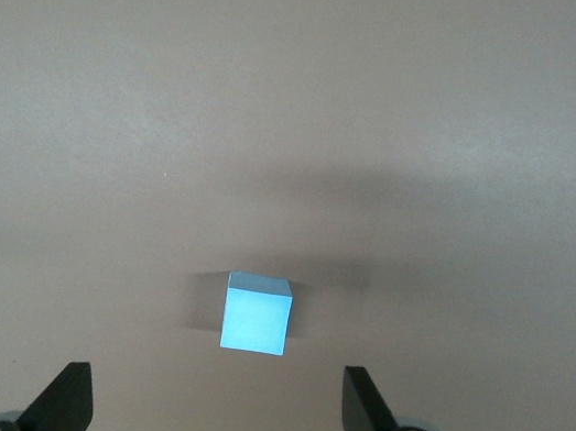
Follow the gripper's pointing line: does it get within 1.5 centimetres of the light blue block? No
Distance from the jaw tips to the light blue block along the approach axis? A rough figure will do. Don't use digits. Twenty-four centimetres
